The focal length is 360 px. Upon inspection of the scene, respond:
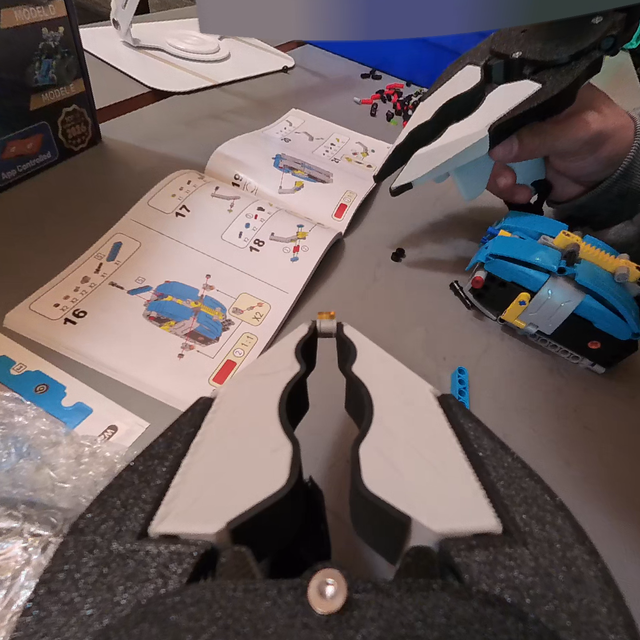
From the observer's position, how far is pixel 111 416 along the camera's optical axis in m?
0.172

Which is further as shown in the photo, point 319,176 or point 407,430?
point 319,176

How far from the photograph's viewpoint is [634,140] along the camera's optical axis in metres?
0.259

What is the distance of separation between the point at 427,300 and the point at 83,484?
0.229 metres

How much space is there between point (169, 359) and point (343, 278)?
132 mm

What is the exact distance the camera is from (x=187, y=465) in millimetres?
73

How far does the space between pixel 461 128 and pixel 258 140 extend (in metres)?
0.186

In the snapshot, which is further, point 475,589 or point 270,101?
point 270,101

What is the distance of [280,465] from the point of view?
0.238 feet

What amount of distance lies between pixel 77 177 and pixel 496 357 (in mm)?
332

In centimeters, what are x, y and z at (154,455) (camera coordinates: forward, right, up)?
(7.6, -3.5, -3.0)

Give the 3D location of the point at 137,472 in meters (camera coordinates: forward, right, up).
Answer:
(0.072, -0.037, -0.032)

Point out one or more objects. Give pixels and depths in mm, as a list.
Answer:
- grey table (546, 439): 203 mm
- orange pin (326, 324): 140 mm
- white stand (183, 48): 462 mm
- sticker sheet (12, 375): 178 mm
- open instruction booklet (183, 284): 228 mm

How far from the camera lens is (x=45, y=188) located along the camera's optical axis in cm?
27.4

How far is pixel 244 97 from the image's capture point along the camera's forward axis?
433 mm

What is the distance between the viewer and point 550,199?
303 millimetres

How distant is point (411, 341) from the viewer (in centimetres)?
23.7

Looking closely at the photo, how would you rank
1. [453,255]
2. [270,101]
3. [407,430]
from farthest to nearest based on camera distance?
1. [270,101]
2. [453,255]
3. [407,430]
